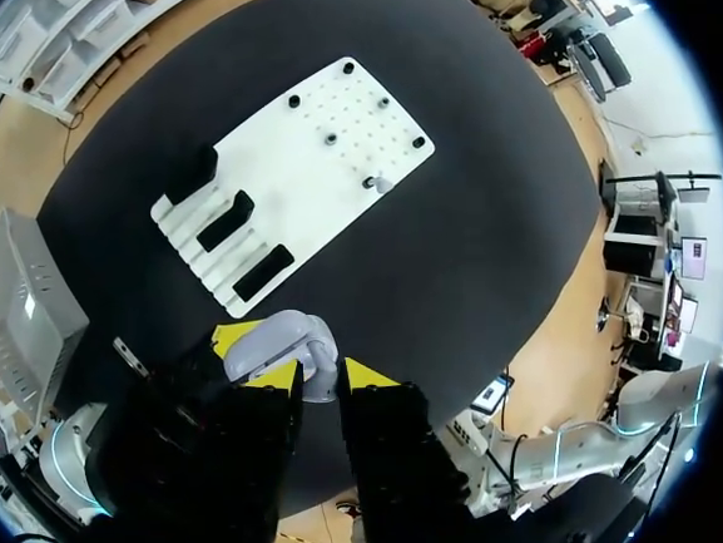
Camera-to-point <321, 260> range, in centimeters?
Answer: ~27.2 cm
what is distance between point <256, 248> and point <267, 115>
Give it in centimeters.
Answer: ~14.4 cm
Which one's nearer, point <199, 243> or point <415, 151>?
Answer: point <199, 243>
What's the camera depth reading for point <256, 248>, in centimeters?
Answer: ~24.9 cm
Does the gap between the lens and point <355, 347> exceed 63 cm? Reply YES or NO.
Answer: NO
